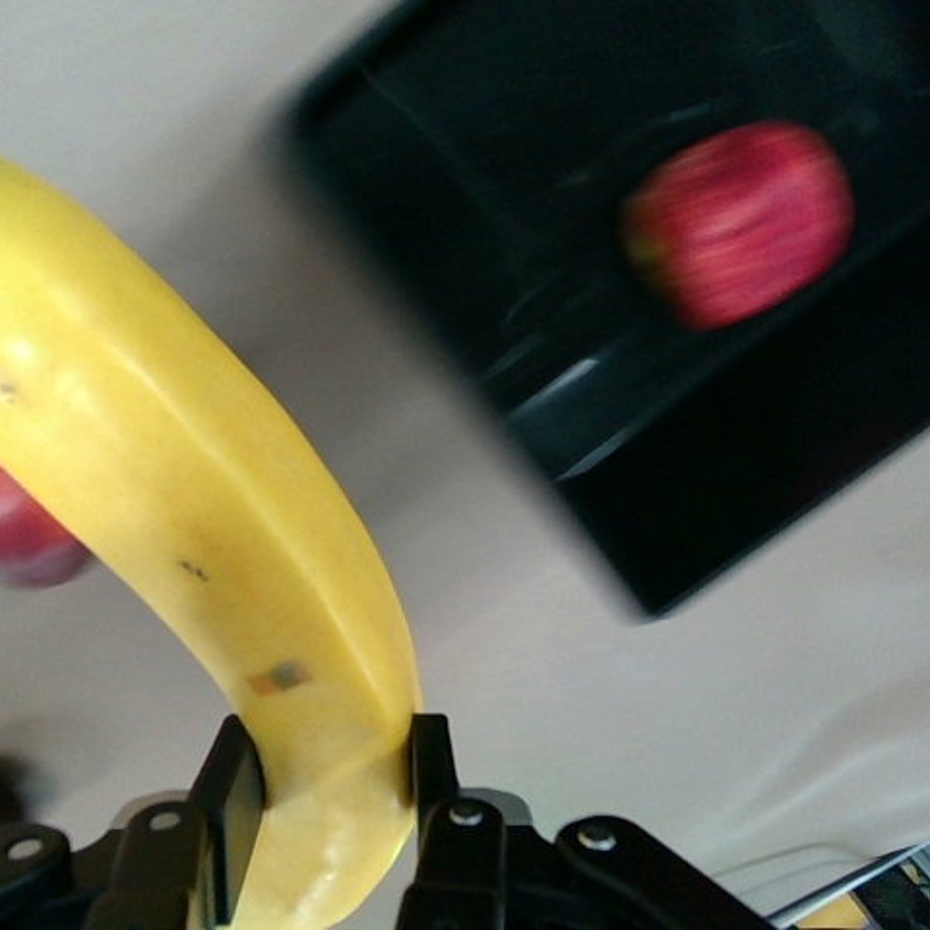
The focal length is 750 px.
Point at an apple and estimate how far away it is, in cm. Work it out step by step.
Pixel: (741, 217)
Edges: (696, 144), (787, 297)
Span in the image = √((787 − 696)² + (297 − 144)²) = 178 px
Physical span ≈ 7.4 cm
Depth = focal length × physical span ÷ span in the image = 750 × 7.4 ÷ 178 = 31.2 cm
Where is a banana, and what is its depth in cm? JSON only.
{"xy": [61, 353], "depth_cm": 10.2}
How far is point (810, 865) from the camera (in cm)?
63.2
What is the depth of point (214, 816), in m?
0.12
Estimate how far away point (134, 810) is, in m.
0.12
